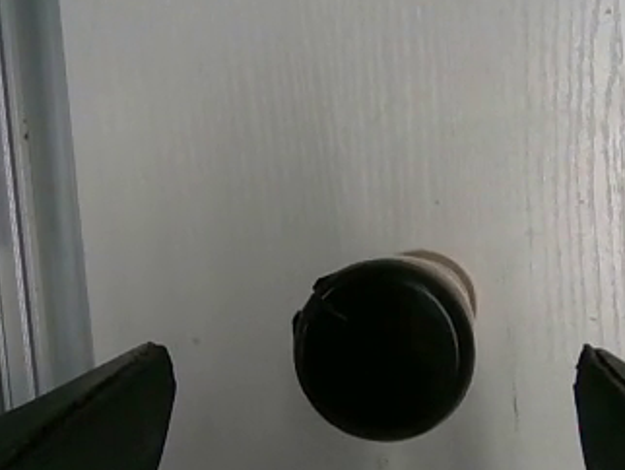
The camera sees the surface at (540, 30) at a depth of 255 millimeters.
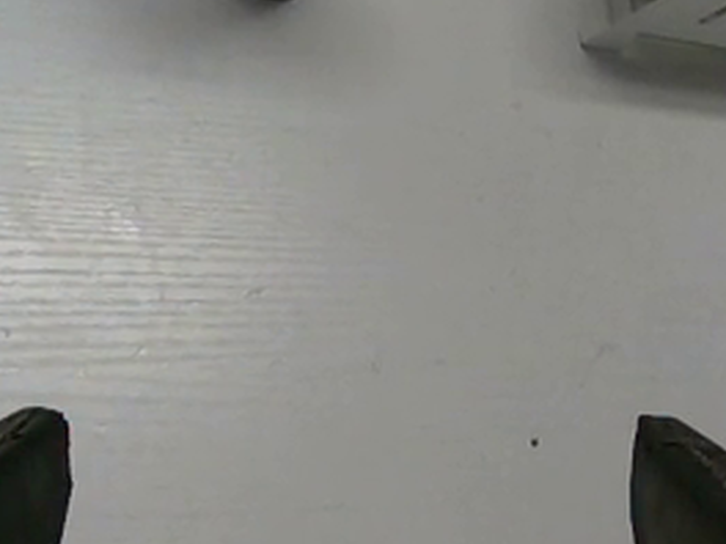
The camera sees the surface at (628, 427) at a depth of 416 millimeters.
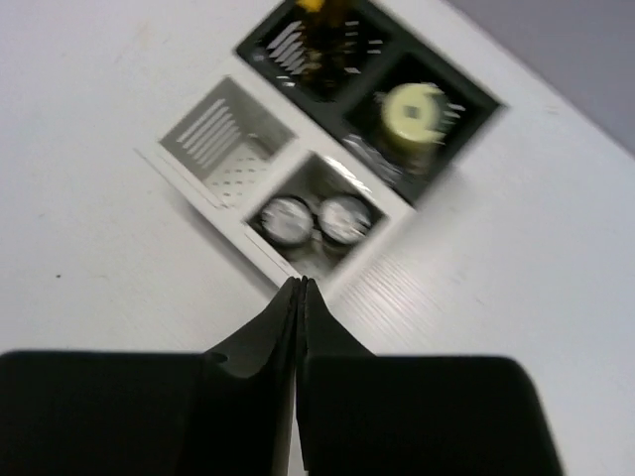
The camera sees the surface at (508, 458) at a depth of 29 millimeters.
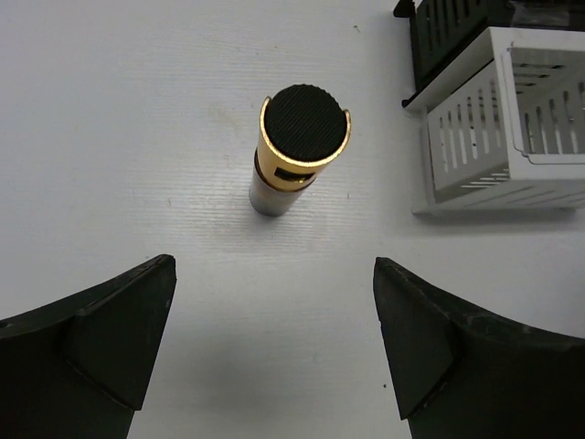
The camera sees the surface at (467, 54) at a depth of 267 millimeters.
